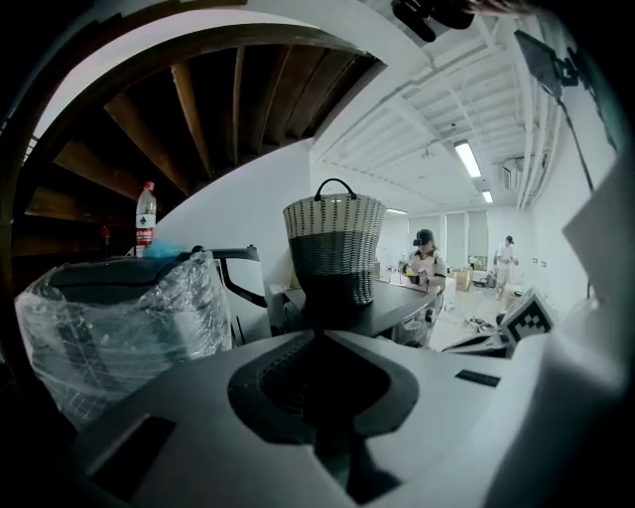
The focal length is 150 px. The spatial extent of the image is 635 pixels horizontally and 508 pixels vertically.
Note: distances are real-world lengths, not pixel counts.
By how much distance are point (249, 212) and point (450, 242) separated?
6412 millimetres

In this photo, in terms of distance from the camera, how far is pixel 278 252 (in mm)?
1743

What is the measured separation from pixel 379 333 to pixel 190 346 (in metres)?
0.483

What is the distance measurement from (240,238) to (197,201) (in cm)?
58.8

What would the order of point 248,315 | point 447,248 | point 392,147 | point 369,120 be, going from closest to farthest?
point 248,315, point 369,120, point 392,147, point 447,248

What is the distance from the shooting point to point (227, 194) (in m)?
1.370

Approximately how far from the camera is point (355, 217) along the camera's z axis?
1.673 ft

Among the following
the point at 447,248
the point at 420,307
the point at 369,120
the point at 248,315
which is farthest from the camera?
the point at 447,248

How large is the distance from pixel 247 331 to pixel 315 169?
2942 millimetres

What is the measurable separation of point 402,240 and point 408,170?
14.008 ft

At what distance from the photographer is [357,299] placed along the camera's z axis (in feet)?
1.803

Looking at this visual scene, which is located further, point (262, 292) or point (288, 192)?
point (288, 192)

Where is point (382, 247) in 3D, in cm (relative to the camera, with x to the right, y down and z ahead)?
(288.7, -33.4, 608.6)

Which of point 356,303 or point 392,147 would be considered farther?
point 392,147

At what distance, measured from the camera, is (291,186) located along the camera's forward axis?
5.669ft

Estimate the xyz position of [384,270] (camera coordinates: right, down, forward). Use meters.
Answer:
(3.014, 0.657, 6.144)

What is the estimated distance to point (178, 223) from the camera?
1.157m

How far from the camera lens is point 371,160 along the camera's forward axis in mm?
2343

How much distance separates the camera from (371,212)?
0.536m

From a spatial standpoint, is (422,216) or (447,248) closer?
(447,248)

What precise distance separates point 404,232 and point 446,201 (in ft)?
8.164

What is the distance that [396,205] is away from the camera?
4826 mm

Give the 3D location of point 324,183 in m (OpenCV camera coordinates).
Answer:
(0.034, -0.251, 0.487)
